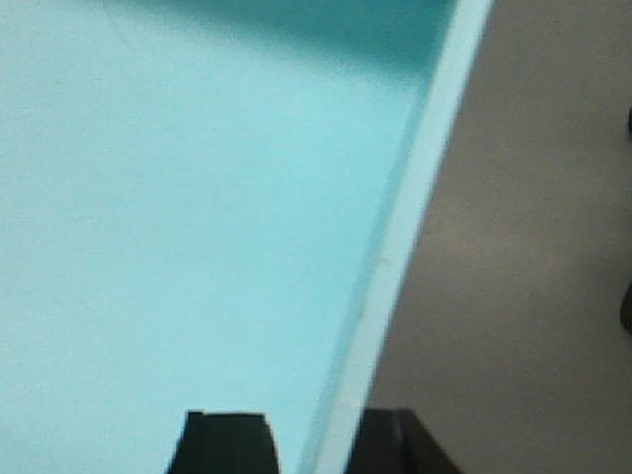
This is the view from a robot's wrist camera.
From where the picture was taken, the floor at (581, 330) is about 1.37 m away.
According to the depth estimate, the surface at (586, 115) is 1.68 m from the camera.
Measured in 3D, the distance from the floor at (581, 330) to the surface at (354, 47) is 1.27 m.
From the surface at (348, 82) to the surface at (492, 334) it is 1.23 m.
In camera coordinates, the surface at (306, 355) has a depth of 0.20 m.
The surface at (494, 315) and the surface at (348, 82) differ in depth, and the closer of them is the surface at (348, 82).
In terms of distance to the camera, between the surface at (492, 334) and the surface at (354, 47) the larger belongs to the surface at (492, 334).
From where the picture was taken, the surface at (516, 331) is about 1.37 m away.
